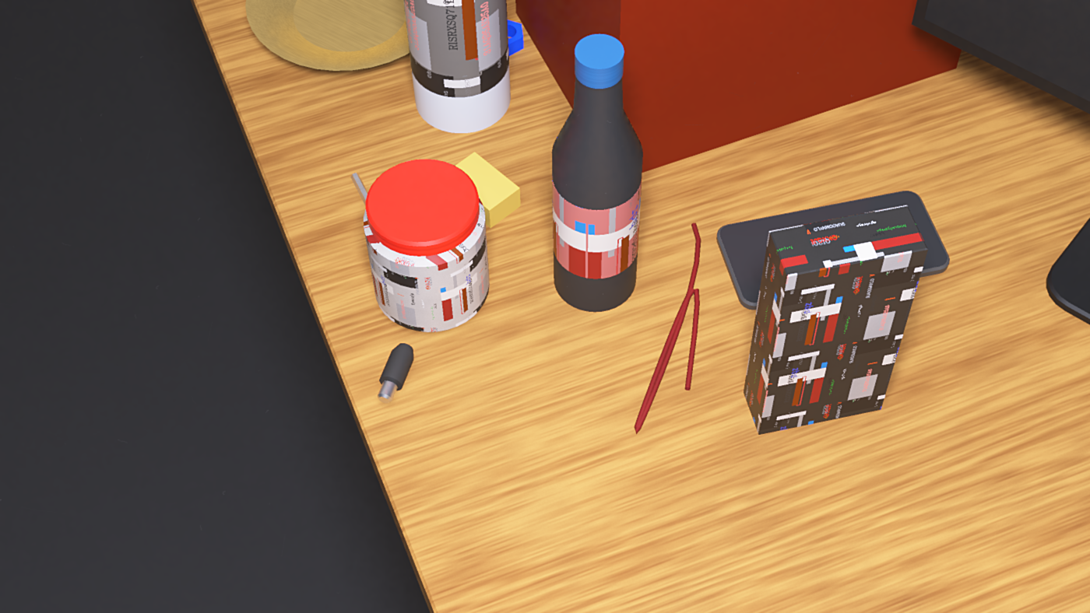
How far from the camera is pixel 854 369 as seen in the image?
3.406 ft

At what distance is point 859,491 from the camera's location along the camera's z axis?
3.459 feet

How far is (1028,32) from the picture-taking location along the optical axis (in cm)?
109.6

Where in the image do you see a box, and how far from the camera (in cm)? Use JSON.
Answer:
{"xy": [831, 317], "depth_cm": 98.2}

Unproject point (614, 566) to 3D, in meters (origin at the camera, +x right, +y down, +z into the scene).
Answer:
(0.045, 0.167, 1.024)

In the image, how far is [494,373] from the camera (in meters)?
1.113

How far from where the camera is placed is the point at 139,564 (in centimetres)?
177.7

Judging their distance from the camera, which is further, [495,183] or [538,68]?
[538,68]

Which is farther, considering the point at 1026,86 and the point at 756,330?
the point at 1026,86

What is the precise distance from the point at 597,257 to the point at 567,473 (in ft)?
0.488

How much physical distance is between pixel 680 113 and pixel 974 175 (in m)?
0.233

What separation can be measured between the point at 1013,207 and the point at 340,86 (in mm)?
531

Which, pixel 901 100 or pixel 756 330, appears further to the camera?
pixel 901 100

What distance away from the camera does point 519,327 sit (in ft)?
3.725

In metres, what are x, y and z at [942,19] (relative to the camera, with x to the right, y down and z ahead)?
(0.284, -0.206, 1.140)

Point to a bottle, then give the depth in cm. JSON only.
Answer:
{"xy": [596, 185], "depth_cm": 103.0}

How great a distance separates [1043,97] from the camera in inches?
49.58

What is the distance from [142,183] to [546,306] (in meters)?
1.108

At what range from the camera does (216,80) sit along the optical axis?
7.261 ft
